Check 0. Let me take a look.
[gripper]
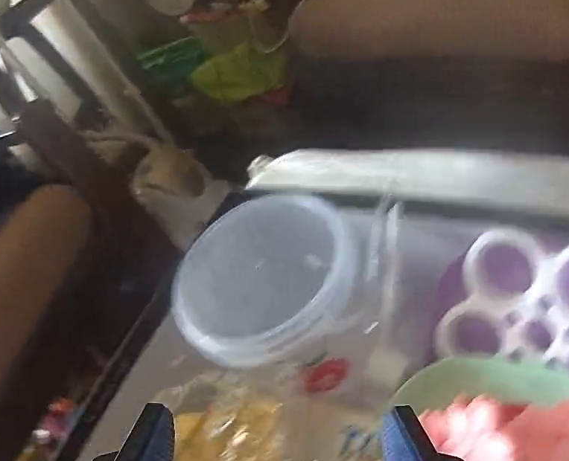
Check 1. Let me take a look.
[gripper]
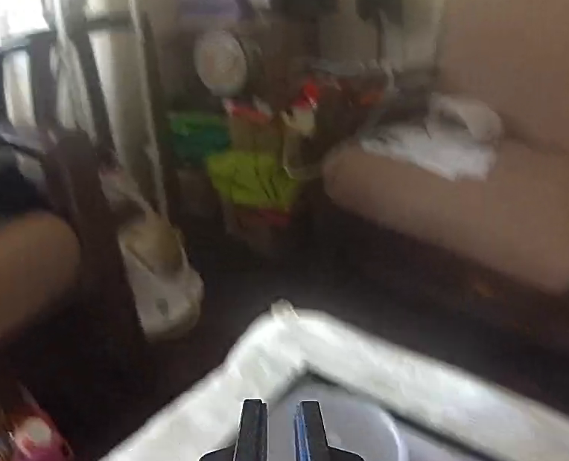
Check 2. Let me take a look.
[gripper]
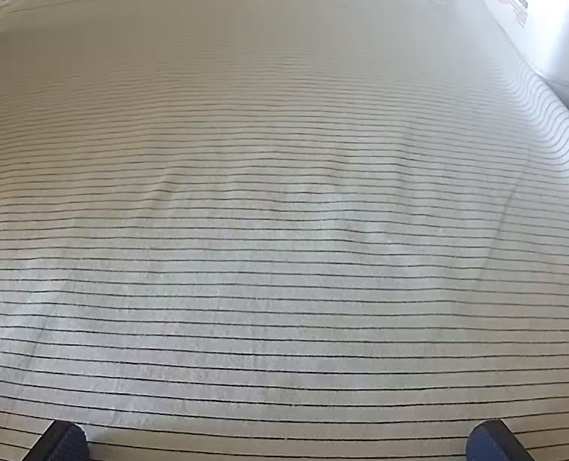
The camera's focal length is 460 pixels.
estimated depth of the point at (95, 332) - 12.8 centimetres
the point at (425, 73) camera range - 24.4 centimetres
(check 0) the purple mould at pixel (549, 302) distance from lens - 19.6 centimetres
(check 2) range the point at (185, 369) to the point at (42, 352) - 4.7 centimetres
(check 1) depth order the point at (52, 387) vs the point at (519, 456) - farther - the point at (52, 387)
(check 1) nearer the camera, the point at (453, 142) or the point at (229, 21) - the point at (453, 142)
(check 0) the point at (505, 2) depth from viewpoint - 67.7 centimetres
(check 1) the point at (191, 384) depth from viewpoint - 98.2 centimetres
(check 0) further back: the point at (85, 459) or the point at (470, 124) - the point at (470, 124)
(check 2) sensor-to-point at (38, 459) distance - 7.7 centimetres
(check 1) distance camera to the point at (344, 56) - 167.5 centimetres
